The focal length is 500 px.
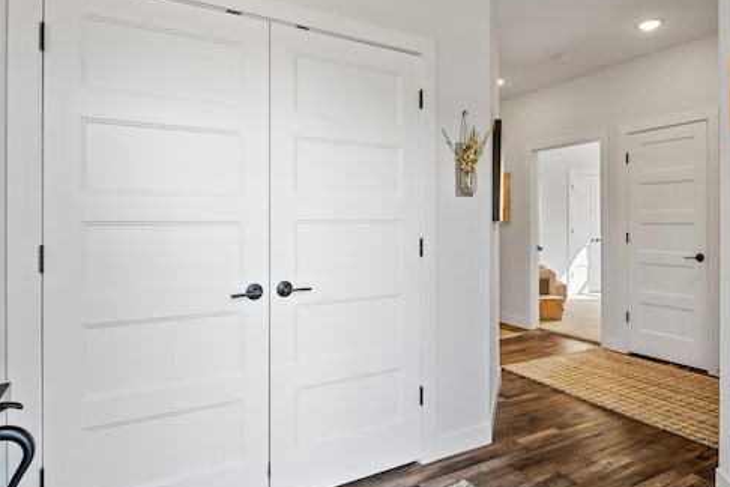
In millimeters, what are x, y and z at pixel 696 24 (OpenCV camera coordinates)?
(2553, -1684, 3639)

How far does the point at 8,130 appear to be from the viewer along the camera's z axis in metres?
1.74

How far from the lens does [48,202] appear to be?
5.94 feet

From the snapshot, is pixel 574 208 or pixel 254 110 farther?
pixel 574 208

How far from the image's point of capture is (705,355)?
13.0 ft

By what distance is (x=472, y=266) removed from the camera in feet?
8.80

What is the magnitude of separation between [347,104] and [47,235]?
4.22ft

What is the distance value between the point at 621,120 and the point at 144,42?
13.7ft

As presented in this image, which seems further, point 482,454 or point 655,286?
point 655,286

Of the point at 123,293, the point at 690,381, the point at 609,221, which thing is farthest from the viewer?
the point at 609,221

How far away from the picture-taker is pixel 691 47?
396 centimetres

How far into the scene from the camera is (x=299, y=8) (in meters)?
2.18

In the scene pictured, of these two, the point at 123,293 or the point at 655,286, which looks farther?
the point at 655,286

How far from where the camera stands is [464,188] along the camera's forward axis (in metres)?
2.60

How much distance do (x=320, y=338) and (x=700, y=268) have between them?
3.44m

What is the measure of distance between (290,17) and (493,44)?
5.82 feet

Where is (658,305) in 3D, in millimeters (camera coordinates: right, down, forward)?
(2629, 558, 4325)

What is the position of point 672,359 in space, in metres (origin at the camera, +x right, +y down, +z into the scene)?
(2.67, 1.01, 4.21)

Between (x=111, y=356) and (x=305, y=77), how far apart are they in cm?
135

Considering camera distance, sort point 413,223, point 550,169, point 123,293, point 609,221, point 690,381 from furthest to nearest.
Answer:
point 550,169 > point 609,221 > point 690,381 > point 413,223 > point 123,293

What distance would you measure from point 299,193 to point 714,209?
354 centimetres

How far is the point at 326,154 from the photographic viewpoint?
2294 millimetres

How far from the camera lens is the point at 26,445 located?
0.86 metres
